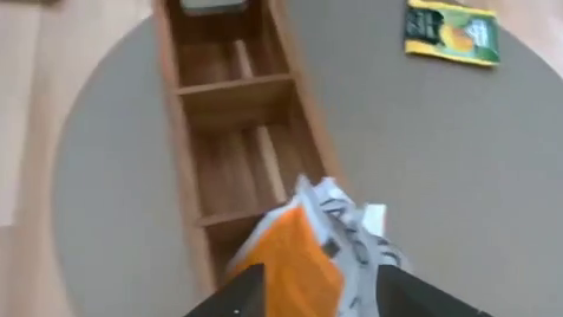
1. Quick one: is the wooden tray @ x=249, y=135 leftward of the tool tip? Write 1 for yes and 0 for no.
1
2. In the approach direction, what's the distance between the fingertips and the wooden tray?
151 millimetres
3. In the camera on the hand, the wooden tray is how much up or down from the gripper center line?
Up: 17 millimetres
